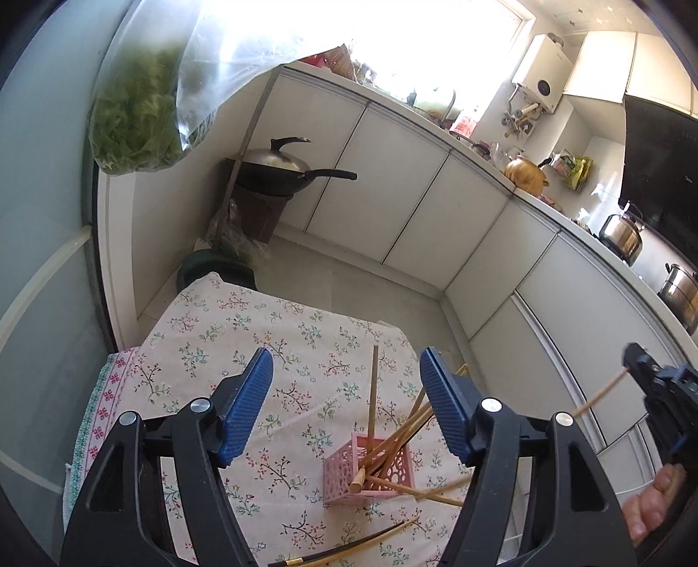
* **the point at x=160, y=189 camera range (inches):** 18.7
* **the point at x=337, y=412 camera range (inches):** 14.9
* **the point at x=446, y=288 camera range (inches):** 55.8
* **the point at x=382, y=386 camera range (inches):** 18.2
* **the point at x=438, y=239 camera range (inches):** 48.8
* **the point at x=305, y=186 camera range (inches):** 33.4
